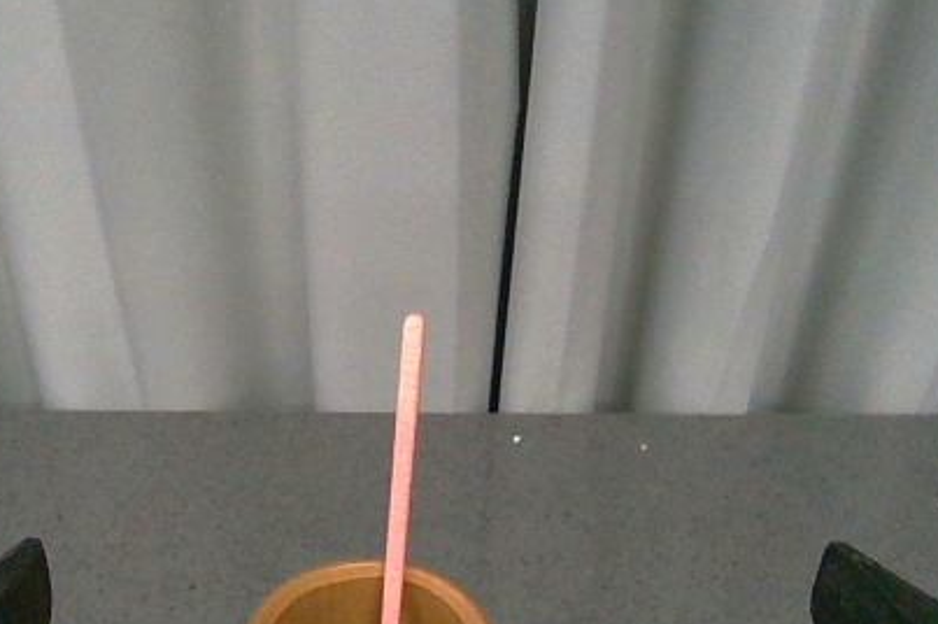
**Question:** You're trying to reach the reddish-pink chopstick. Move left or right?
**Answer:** right

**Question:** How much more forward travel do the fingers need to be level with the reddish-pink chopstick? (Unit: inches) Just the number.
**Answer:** 7.6

